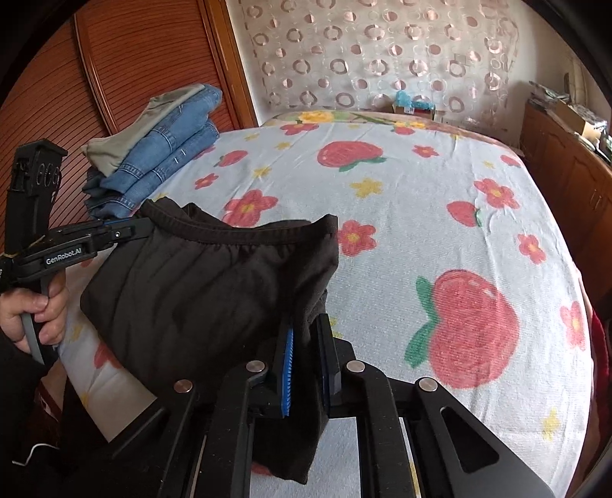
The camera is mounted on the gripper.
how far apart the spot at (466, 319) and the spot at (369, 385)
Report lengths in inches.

4.2 in.

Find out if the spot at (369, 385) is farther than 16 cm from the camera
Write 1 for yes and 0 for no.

0

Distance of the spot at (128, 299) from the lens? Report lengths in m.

0.156 m.

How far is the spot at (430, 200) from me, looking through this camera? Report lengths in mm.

202 mm.

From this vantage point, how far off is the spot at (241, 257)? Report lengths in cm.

18.0 cm.

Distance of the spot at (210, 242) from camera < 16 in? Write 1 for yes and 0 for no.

1

